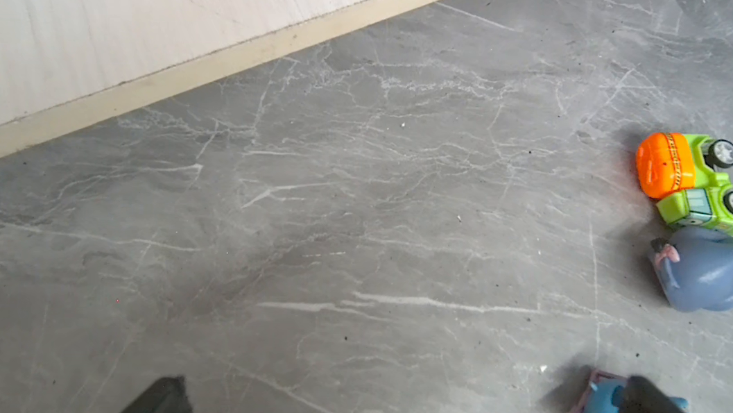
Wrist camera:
- What about the blue creature at column 598, row 407, within 90 millimetres of the jaw tips?
A) Yes B) No
- B
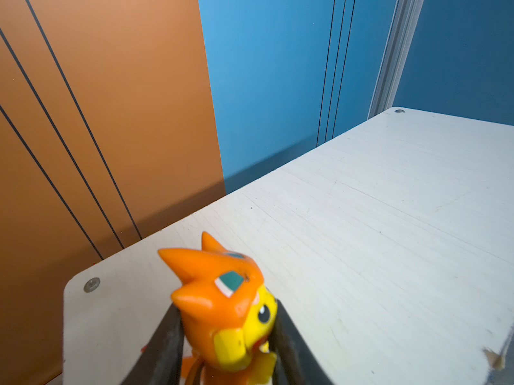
- What about the orange-and-yellow plastic dragon figurine at column 219, row 299, within 58 millimetres of the jaw tips?
A) Yes B) No
- A
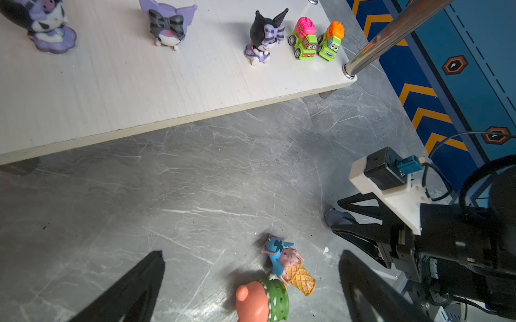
- What about the pink car, within 530 millimetres of the jaw tips?
A) Yes B) No
- A
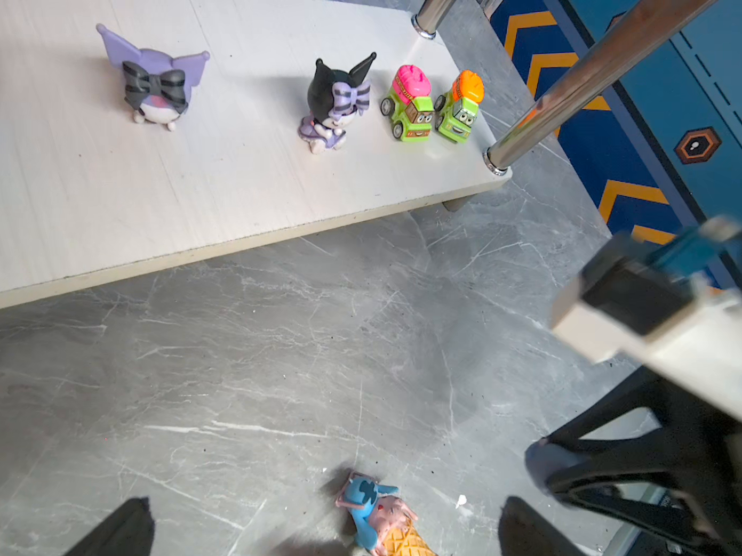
- What about the chrome leg, within 200 millimetres of the jaw tips?
A) Yes B) No
- B
